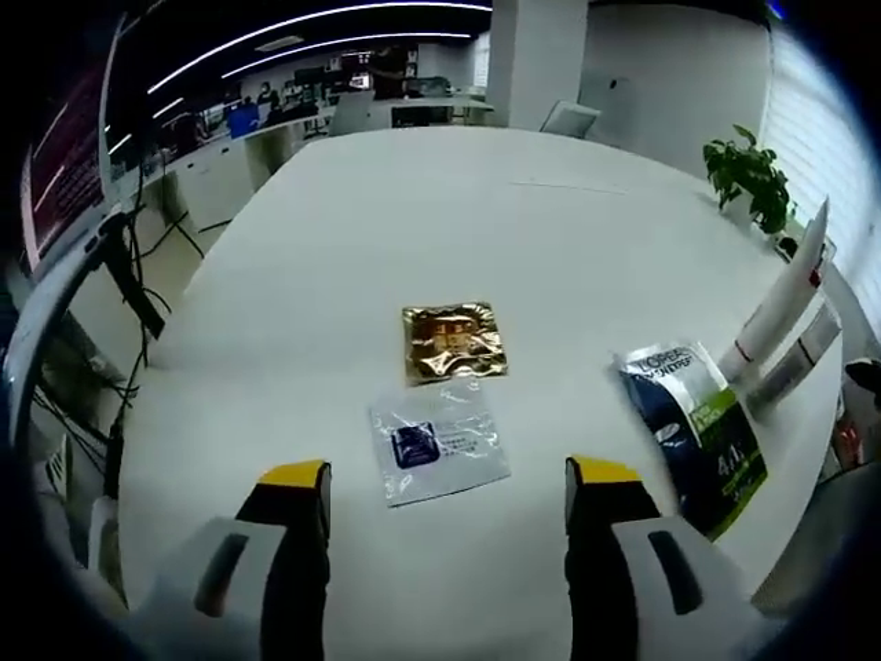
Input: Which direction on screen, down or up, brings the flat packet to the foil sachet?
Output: up
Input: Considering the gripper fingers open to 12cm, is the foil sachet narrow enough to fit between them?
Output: Yes
